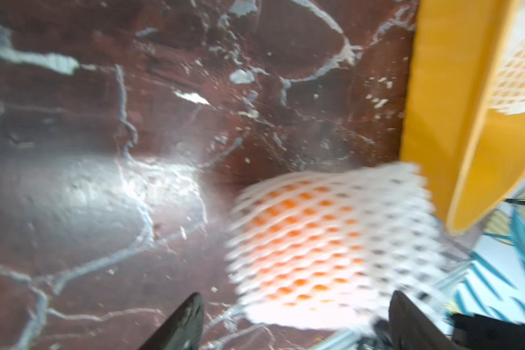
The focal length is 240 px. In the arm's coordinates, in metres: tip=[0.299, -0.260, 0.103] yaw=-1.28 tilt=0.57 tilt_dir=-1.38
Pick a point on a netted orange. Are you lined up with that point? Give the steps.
Netted orange: at (324, 245)
Spot straight below the gripper: (260, 246)
Gap right in the picture ≈ 0.023 m
Gap up in the picture ≈ 0.005 m
Picture right, in the arm's axes = (cos(yaw), sin(yaw)) = (cos(-1.28), sin(-1.28)) = (0.287, -0.958)
Picture up, in the arm's axes = (-sin(yaw), cos(yaw)) = (0.958, 0.287)
Move = gap right · picture right + gap up · picture up = 0.023 · (0.287, -0.958) + 0.005 · (0.958, 0.287) = (0.011, -0.021) m
New position = tip + move = (0.299, -0.260) + (0.011, -0.021) = (0.310, -0.281) m
Length of the move = √(0.011² + (-0.021)²) = 0.024 m
Lined up (within 0.02 m)? 0.024 ≥ 0.02, so no
